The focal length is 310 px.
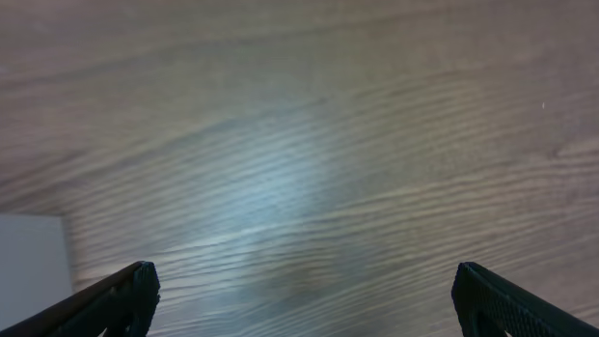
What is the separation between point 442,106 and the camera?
0.356 meters

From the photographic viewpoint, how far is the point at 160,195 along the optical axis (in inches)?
12.52

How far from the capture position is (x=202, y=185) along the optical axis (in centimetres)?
32.3

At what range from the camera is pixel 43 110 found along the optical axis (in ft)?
1.071

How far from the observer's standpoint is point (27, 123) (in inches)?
12.71

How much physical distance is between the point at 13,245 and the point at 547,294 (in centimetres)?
49.5

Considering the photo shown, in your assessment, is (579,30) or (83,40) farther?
(579,30)

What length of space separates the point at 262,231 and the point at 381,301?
0.138 meters

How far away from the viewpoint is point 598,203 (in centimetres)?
34.7

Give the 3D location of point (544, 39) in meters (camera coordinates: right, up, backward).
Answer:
(0.305, 0.161, -0.383)

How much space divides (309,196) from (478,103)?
0.227 metres

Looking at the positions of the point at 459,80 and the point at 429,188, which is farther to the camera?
the point at 459,80

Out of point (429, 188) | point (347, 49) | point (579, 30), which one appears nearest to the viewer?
point (429, 188)

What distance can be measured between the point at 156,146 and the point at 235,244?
5.20 inches

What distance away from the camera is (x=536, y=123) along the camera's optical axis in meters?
0.361

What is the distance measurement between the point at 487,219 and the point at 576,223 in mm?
102

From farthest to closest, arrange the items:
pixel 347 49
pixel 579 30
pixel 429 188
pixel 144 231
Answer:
1. pixel 579 30
2. pixel 347 49
3. pixel 429 188
4. pixel 144 231

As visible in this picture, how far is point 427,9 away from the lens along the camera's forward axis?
1.246ft

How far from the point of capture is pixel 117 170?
320 mm

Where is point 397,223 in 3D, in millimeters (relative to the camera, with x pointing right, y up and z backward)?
(103, -58, -328)

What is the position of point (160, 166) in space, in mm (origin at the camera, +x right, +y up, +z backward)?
(-144, 2, -323)

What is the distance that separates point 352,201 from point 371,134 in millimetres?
77

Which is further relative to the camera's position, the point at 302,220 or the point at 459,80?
the point at 459,80
